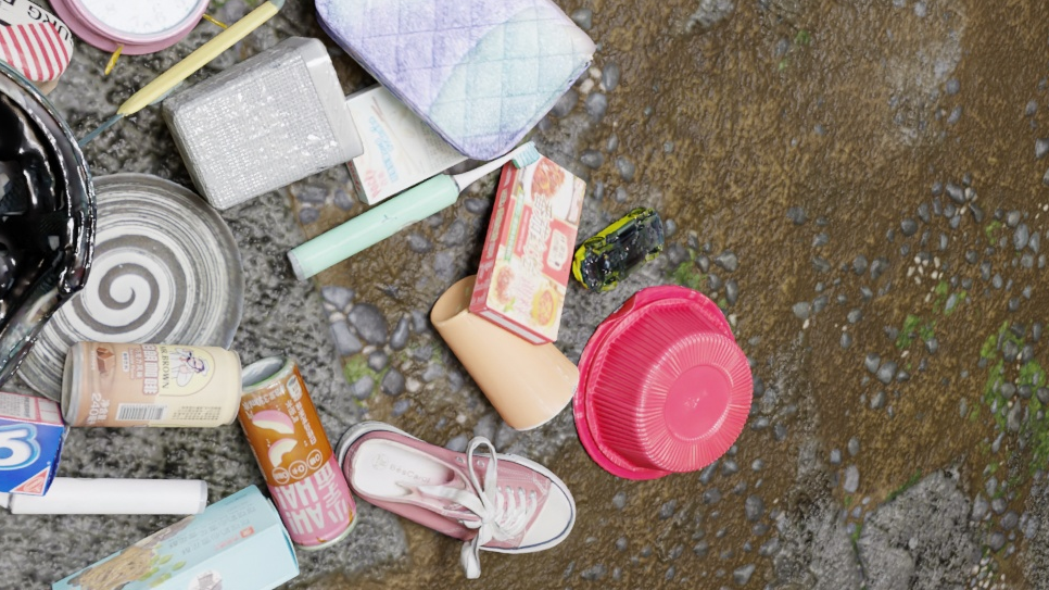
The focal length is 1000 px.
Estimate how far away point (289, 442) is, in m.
0.75
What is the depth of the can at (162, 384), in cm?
70.7
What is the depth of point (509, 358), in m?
0.80
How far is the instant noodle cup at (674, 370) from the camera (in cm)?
93.1
